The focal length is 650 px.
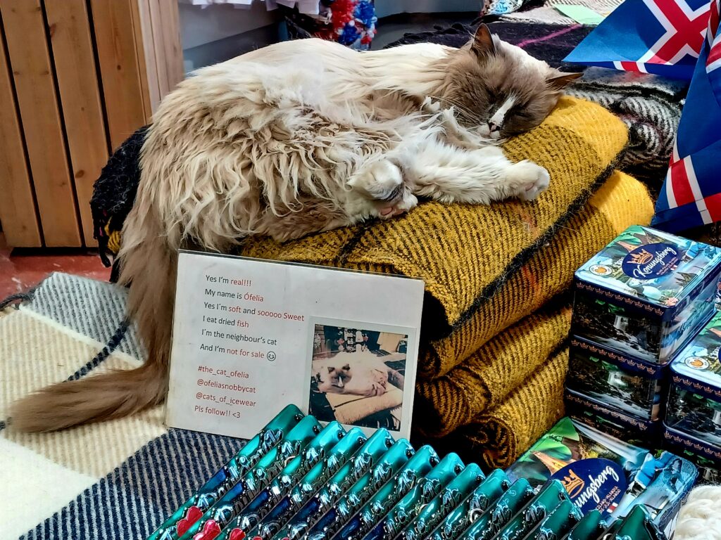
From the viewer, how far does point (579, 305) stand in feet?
3.56

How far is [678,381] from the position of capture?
1.02m

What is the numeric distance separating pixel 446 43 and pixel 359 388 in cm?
129

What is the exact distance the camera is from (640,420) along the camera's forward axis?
1094 mm

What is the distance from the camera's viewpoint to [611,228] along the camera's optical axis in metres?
1.39

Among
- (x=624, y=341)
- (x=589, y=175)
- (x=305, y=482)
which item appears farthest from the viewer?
(x=589, y=175)

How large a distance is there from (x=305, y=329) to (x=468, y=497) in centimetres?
39

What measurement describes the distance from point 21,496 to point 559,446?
0.87 meters

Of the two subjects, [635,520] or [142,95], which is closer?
[635,520]

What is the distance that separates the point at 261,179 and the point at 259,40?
2440 millimetres

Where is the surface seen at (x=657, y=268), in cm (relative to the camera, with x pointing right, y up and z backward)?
(49, 0, -107)

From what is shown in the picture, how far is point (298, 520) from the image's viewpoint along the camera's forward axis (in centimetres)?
82

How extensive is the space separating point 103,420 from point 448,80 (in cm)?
95

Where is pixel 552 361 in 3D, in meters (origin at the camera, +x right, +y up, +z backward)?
(0.38, -0.18, -1.29)

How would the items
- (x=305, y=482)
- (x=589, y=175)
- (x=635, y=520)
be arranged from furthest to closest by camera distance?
(x=589, y=175) → (x=305, y=482) → (x=635, y=520)

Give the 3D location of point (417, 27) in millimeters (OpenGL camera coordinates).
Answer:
(365, 1565, -4172)

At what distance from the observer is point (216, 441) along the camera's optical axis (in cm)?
111

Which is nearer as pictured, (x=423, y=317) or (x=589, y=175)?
(x=423, y=317)

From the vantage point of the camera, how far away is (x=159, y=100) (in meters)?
2.28

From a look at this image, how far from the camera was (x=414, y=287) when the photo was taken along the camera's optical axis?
1.02m

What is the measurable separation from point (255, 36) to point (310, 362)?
2630 millimetres

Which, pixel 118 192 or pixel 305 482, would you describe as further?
pixel 118 192

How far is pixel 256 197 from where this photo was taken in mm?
1155
